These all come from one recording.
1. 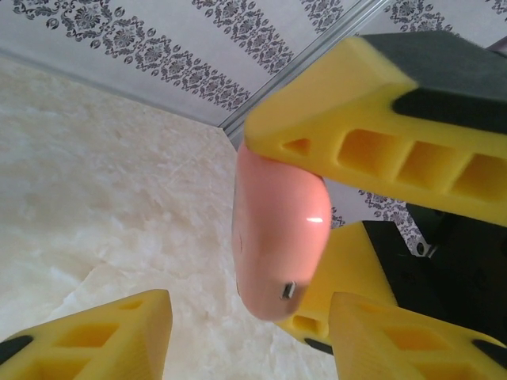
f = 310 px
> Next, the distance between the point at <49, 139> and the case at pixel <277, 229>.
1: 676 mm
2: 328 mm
2
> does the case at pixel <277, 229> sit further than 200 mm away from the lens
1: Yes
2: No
2
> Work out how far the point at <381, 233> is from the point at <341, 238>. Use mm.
18 mm
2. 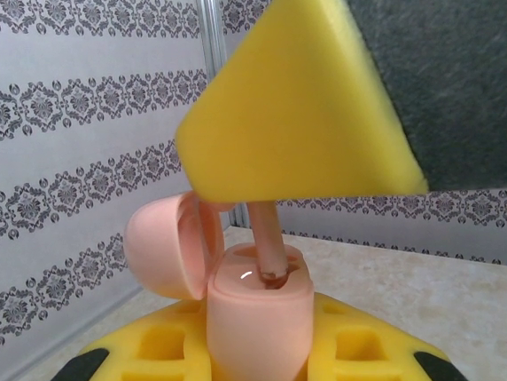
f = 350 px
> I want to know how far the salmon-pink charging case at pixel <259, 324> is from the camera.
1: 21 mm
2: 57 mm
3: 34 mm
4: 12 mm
2
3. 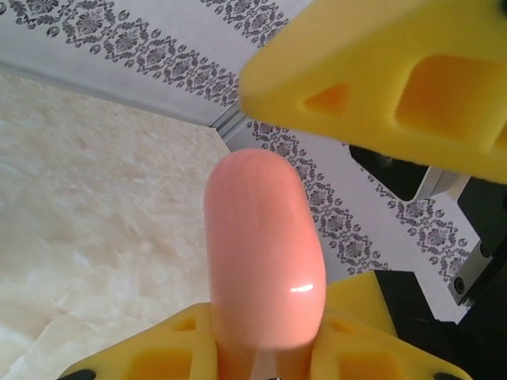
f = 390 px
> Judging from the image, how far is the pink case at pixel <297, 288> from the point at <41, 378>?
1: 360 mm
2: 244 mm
2
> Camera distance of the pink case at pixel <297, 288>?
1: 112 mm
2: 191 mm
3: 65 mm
3
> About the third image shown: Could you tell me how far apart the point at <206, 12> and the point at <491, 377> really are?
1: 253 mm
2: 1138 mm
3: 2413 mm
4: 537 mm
4
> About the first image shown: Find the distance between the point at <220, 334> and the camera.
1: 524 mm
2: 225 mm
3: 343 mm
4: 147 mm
3
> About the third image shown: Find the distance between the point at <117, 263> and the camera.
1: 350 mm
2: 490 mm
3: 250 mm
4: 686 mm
1
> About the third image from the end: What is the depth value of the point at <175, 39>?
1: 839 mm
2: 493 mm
2
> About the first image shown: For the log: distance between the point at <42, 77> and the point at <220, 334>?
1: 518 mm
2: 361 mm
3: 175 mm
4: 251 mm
2
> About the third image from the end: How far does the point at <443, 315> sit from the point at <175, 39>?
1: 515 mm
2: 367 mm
1
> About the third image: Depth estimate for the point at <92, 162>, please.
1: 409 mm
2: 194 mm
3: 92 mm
1
